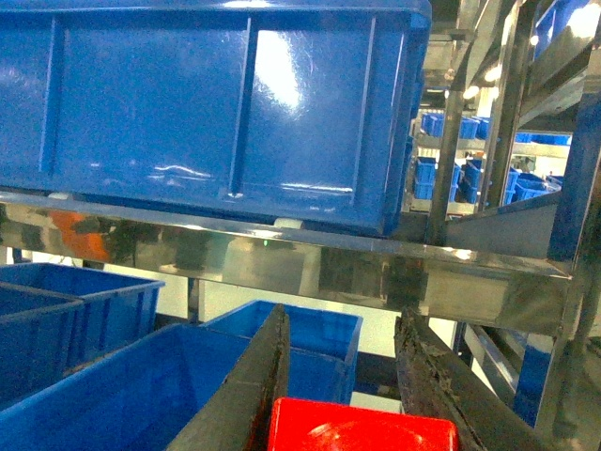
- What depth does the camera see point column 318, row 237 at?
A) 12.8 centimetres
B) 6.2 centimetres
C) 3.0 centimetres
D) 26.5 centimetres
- D)
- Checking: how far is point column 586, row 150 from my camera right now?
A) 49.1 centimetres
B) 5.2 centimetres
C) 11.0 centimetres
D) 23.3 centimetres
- D)
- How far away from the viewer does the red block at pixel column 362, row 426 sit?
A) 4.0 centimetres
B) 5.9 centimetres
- B)
